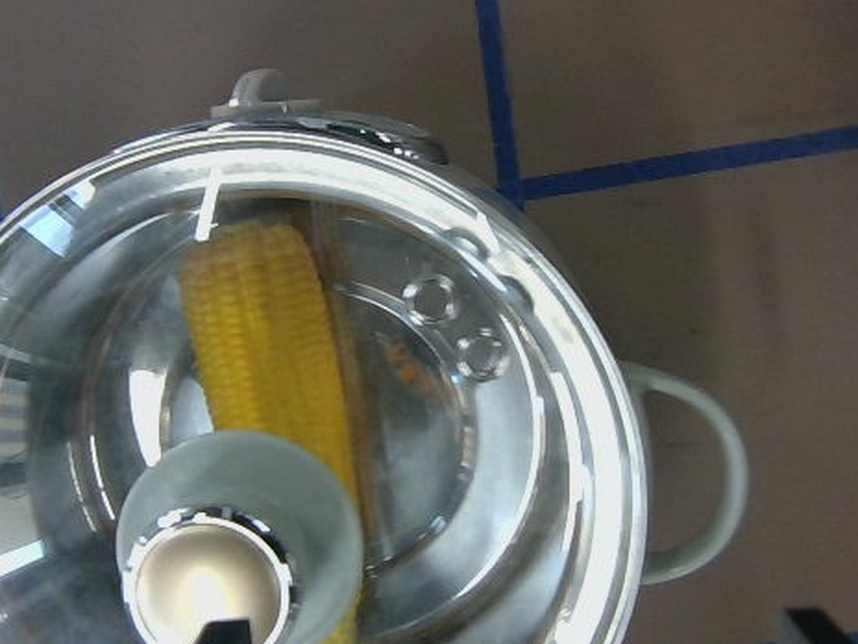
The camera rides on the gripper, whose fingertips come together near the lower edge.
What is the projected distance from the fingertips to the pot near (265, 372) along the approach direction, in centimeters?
About 14.8 centimeters, forward only.
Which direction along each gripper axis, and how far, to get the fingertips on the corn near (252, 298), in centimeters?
Move the gripper 8.0 centimeters to the left, 5.2 centimeters up and 14.6 centimeters forward.
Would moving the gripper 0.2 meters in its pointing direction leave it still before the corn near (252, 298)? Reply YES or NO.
NO
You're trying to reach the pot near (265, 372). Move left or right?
I'm going with left.
